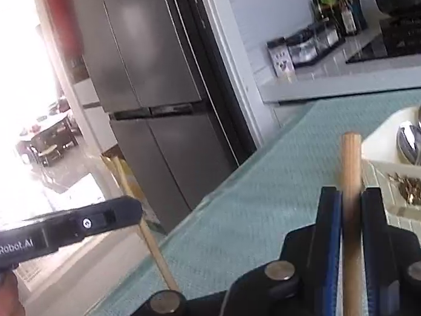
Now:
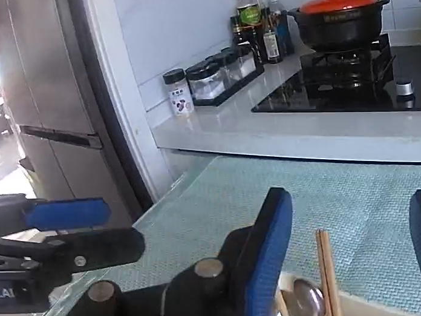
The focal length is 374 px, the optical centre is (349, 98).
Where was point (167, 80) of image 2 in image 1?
[271, 46]
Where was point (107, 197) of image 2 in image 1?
[208, 157]
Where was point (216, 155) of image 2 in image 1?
[317, 99]
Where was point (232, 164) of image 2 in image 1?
[335, 101]
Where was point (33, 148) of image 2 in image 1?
[125, 133]
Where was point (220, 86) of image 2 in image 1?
[313, 51]
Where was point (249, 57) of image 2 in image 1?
[332, 29]
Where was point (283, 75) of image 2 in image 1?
[364, 41]
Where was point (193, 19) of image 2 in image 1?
[283, 0]
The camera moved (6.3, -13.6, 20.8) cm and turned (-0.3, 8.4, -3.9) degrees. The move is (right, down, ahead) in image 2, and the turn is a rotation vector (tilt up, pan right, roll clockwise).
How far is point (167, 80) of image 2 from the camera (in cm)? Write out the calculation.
Match in image 1: (271, 46)
Lens distortion: too large to triangulate
Depth ≈ 81.3 cm
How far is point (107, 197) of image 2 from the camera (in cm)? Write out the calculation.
Match in image 1: (208, 157)
Lens distortion: too large to triangulate
Depth ≈ 94.3 cm
